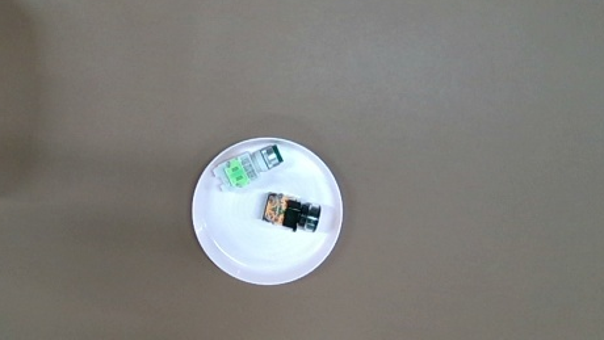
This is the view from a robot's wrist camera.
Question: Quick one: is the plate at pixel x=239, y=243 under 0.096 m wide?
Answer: no

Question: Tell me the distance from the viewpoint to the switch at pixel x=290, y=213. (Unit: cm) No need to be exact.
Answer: 63 cm

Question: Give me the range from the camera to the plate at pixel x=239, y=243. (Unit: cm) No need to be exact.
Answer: 65 cm

